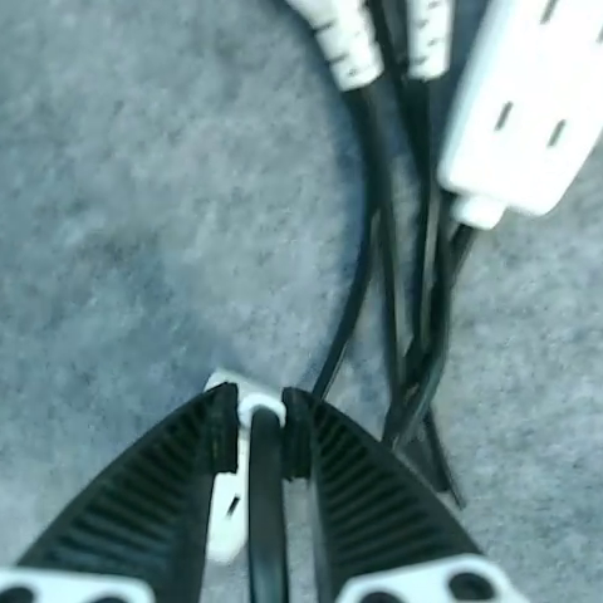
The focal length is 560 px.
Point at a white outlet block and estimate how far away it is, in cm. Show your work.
Location: (553, 102)
Edge pixels: (466, 64), (601, 132)
Span in the image = sqrt((601 - 466)^2 + (132 - 64)^2) = 151 px
Real span ≈ 3.2 cm
Distance = focal length * real span / span in the image = 560 * 3.2 / 151 = 11.9 cm
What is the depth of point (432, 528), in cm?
8.7
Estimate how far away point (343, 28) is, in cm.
12.3
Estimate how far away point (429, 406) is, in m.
0.162
